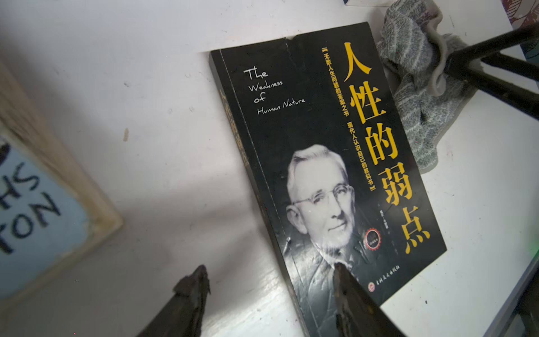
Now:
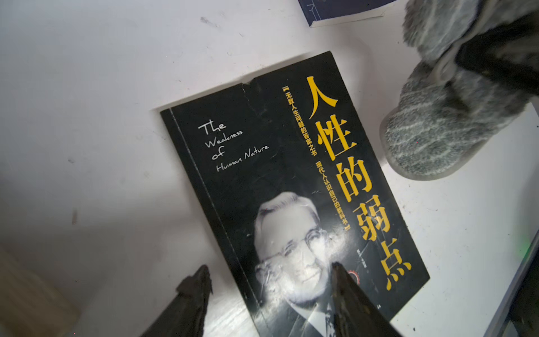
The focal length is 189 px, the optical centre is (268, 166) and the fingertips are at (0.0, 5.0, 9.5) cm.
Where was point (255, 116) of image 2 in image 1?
[295, 70]
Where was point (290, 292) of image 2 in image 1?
[317, 237]
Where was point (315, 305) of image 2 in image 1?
[339, 253]
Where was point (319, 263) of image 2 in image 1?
[344, 215]
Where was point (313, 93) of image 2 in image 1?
[349, 58]
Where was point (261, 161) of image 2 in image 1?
[298, 113]
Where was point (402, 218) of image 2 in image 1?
[424, 189]
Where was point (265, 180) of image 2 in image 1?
[299, 130]
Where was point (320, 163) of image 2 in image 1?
[351, 124]
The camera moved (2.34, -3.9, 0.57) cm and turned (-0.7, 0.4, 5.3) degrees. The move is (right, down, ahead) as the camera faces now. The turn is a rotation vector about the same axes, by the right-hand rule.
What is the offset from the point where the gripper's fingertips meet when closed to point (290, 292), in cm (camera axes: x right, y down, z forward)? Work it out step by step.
Same point in image 1: (317, 237)
Lens distortion: small
Without the rotation = (317, 237) rotated by (0.7, -0.4, -5.3) degrees = (322, 230)
Parallax in y = 230 - 292 = -62 px
Pixels from centre = 230 - 166 = 64 px
Depth = (focal length × move down - pixels from centre × move ahead) / parallax = (189 × (-3.9) - 64 × 0.57) / (-62) = (-737.1 - 36.48) / (-62) = -773.58 / (-62) = 12.5 cm
Right of the camera ≈ 1.4 cm
Down from the camera ≈ 7.8 cm
From the fingertips = (right, down, depth) - fingertips = (1.4, 7.8, 12.5) - (0.0, 5.0, 9.5) = (1.4, 2.8, 3.0) cm
Between the fingers? no
